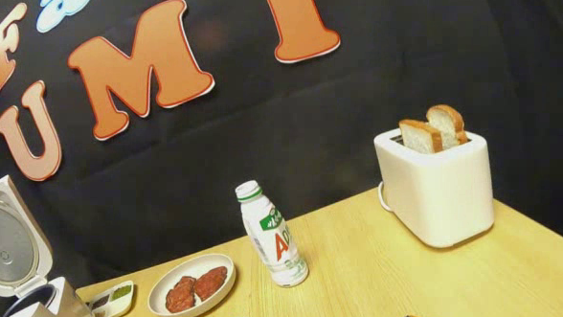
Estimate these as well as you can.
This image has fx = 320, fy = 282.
1. What's the distance from my viewpoint to the small dish located at column 114, row 300? A rough figure will do.
about 24 in
2. In this picture, how far from the camera is the white toaster located at column 439, row 187? A rough figure will do.
about 14 in
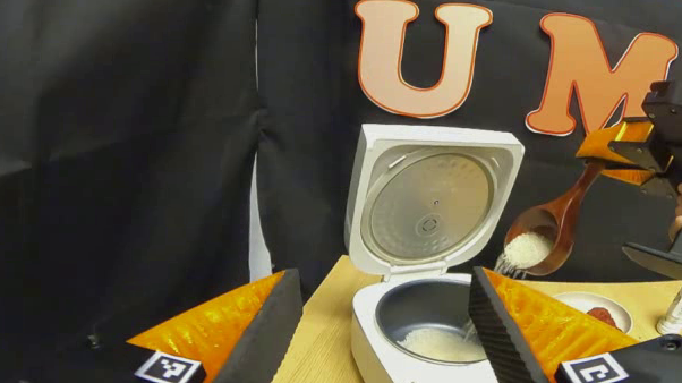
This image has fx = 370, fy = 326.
3. What's the distance from my viewpoint to point column 135, row 249? A rough figure will do.
about 27 in
4. In this picture, how far from the camera is the plate located at column 596, row 307? A rough figure will do.
about 24 in
